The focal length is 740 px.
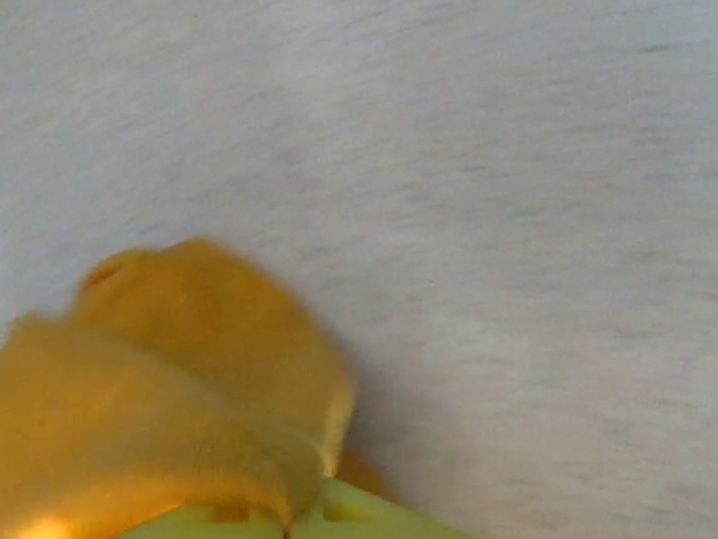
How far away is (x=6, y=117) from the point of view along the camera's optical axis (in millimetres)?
490

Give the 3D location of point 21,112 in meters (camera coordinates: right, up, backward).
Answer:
(-0.233, 0.109, -0.485)

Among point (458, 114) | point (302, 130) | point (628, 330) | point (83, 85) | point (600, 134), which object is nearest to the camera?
point (628, 330)

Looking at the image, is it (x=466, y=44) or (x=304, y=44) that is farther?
(x=304, y=44)

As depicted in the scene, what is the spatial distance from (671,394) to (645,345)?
0.067 ft

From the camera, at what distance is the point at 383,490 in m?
0.321

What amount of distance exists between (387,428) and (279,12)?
0.804 ft

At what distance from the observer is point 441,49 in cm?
37.3

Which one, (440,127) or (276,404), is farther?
(440,127)

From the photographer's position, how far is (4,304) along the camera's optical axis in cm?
43.9

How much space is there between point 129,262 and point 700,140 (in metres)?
0.282

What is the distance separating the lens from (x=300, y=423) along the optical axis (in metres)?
0.310

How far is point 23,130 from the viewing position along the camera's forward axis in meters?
0.478

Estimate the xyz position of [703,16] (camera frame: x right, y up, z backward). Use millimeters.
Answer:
(148, 110, -330)

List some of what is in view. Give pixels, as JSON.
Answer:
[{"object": "t-shirt", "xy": [106, 421]}]

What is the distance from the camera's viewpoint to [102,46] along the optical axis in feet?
1.550

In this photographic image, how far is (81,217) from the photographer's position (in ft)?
1.425

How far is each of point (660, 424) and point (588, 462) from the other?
0.098ft
